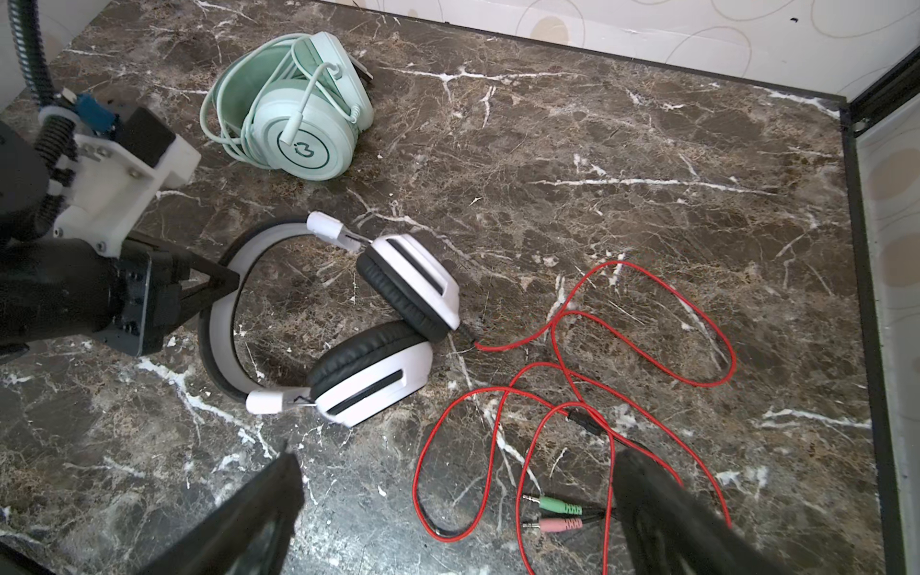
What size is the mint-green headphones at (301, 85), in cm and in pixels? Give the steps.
True size ≈ 15.5 cm
Opposite edges: (257, 166), (329, 34)
Size in pixels = √((329 − 257)² + (166 − 34)²) = 150 px
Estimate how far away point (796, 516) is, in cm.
26.4
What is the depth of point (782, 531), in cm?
26.0
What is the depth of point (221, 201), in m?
0.40
